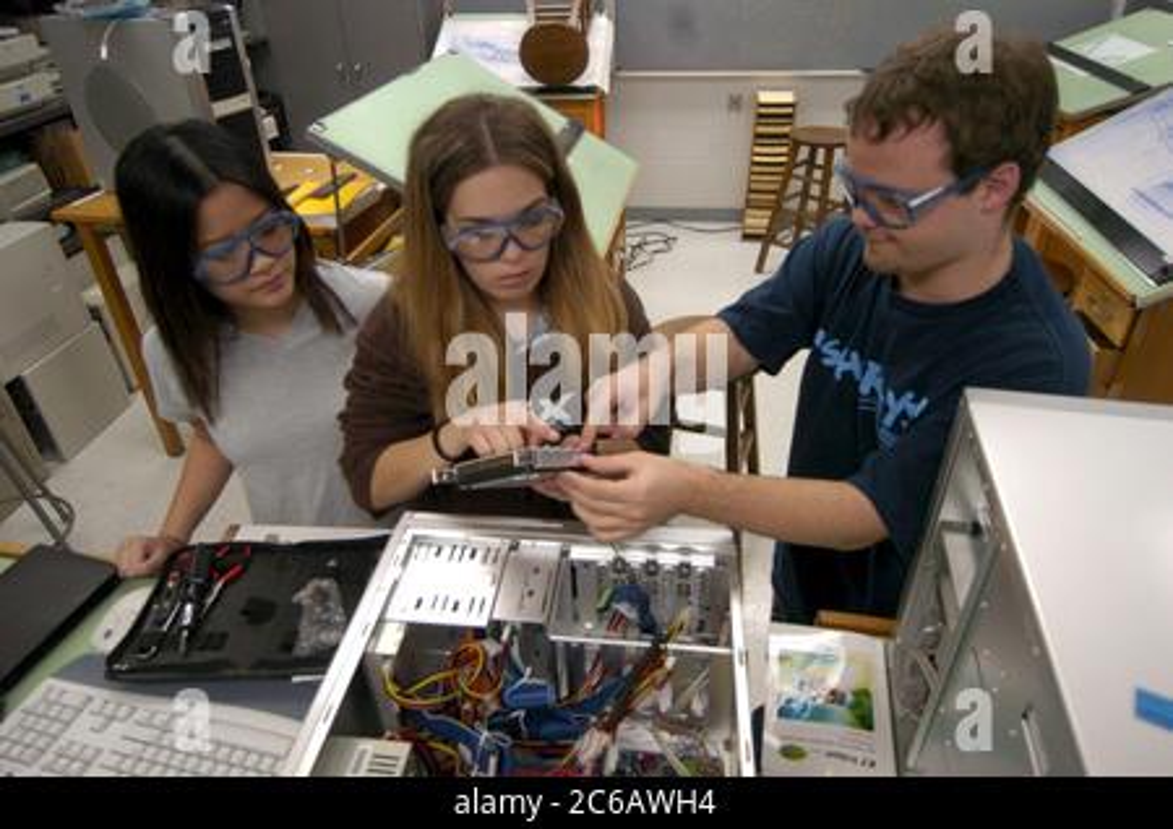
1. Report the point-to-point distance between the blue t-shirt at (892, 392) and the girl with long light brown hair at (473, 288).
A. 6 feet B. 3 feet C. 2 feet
C
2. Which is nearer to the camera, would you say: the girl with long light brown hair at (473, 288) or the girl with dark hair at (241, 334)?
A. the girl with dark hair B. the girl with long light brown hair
B
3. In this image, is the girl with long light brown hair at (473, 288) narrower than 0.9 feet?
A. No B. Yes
A
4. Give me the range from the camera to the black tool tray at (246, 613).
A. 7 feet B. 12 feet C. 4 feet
C
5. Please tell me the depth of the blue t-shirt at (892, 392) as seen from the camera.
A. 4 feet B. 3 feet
A
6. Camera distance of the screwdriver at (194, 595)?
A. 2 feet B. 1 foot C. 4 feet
C
